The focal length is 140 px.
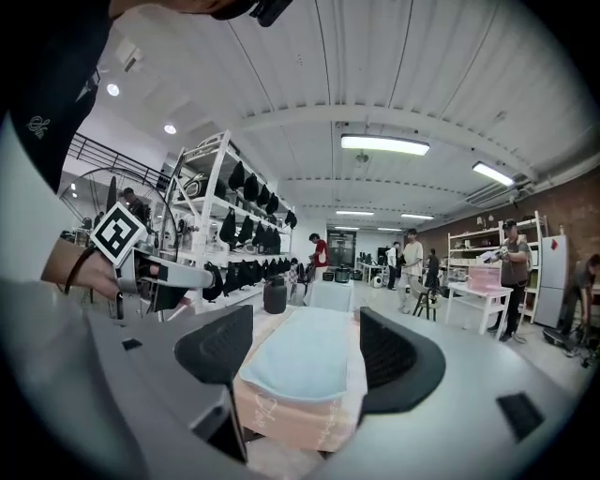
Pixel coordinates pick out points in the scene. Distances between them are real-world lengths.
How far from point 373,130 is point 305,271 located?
3105 mm

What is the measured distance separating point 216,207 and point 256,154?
1678mm

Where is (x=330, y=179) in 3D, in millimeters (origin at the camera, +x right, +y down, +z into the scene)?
(669, -1398, 3196)

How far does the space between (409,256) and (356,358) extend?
2770 millimetres

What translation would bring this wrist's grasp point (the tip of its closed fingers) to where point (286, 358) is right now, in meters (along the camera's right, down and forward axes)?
(-0.047, 0.354, 0.283)

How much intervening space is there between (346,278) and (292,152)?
2.46m

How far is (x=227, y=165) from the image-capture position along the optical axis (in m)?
1.10

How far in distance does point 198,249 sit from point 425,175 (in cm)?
389.4

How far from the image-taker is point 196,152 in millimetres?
970

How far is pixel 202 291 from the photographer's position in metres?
0.78

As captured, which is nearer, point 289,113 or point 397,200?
point 289,113

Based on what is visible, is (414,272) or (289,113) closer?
(289,113)

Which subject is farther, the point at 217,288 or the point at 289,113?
the point at 289,113

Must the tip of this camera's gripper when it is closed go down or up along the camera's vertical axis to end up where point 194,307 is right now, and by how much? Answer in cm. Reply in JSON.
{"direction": "down", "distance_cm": 40.7}

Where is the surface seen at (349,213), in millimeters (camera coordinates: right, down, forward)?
(1524, -806, 4437)

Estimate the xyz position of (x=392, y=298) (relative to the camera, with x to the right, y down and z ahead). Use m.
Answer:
(2.453, 1.658, 3.304)

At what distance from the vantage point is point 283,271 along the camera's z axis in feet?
7.07

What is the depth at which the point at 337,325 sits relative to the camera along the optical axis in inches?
25.41

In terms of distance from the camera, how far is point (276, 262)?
203.6cm

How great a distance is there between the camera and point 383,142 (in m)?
1.39

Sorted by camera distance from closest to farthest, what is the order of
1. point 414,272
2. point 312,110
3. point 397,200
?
point 312,110 < point 414,272 < point 397,200

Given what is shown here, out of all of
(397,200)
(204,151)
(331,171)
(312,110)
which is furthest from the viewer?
(397,200)

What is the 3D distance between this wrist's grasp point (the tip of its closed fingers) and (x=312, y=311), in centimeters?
83.6

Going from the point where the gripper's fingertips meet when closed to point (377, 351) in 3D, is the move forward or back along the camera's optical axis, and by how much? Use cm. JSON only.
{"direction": "back", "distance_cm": 4.7}

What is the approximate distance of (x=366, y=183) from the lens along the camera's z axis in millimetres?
3125

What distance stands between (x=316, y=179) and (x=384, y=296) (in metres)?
3.69

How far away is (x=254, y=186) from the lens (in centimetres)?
123.7
